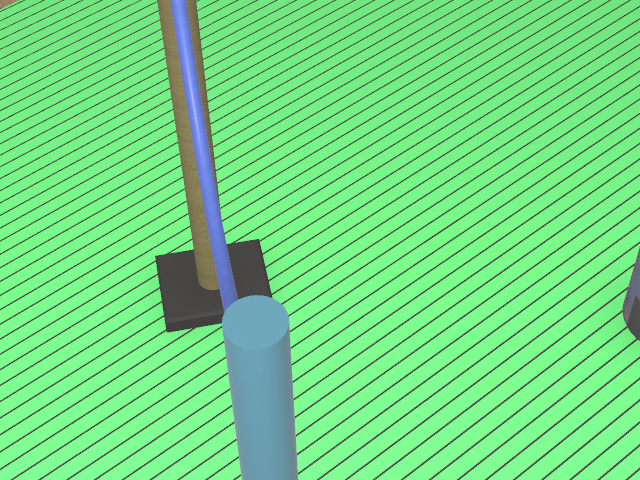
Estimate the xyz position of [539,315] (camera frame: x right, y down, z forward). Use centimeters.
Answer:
(15.9, 5.5, 86.7)

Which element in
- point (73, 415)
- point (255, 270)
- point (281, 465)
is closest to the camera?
point (281, 465)

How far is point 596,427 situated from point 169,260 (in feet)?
1.07

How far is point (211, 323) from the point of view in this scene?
0.86 meters

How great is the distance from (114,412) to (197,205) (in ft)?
0.50

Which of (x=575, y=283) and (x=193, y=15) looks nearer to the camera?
(x=193, y=15)

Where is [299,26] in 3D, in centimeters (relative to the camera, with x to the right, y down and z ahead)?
(-1.9, -19.3, 108.2)

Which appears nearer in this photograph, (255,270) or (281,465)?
(281,465)

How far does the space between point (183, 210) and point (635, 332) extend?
1.159 ft

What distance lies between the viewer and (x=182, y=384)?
833 millimetres

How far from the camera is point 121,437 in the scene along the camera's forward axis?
0.81m

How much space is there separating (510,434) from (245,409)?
0.39 m

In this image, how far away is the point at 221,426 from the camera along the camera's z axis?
810 mm

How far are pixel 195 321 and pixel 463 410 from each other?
0.654ft

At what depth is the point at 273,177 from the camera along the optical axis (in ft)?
3.15

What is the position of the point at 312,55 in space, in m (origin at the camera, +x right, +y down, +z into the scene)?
(-0.007, -0.162, 1.056)

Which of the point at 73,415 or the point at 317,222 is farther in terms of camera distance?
the point at 317,222

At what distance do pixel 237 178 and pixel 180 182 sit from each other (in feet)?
0.15

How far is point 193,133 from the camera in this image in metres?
0.67

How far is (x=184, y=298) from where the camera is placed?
0.86 metres

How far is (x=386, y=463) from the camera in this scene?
79.0 centimetres

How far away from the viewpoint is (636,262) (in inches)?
32.30

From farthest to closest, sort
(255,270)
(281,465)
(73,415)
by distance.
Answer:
(255,270) > (73,415) > (281,465)
